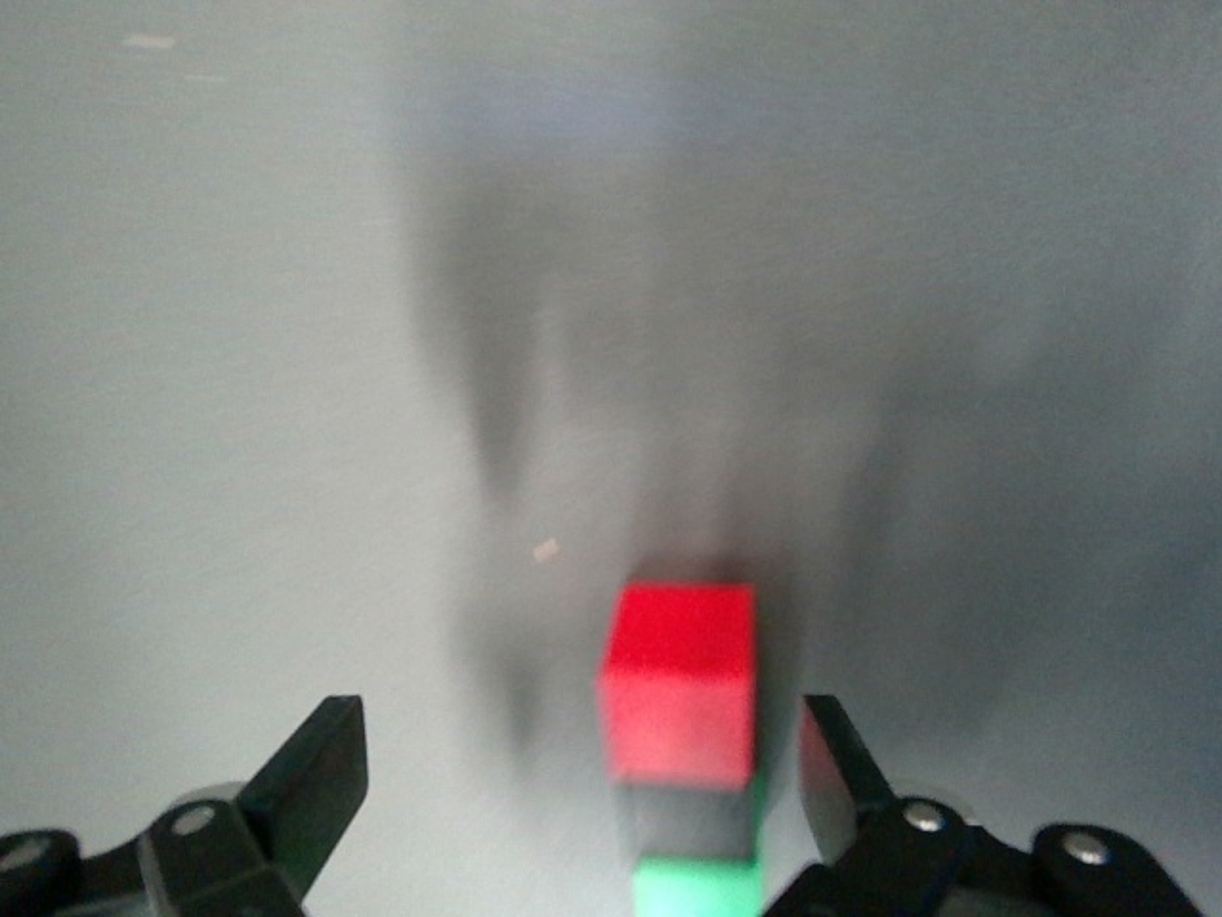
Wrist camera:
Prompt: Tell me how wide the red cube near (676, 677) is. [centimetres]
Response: About 3.4cm.

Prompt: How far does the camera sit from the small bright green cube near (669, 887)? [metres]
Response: 0.201m from the camera.

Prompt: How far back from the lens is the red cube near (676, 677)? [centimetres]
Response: Maybe 15.6cm.

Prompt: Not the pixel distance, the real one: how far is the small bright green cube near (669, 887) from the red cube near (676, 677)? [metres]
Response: About 0.084m, straight-line.

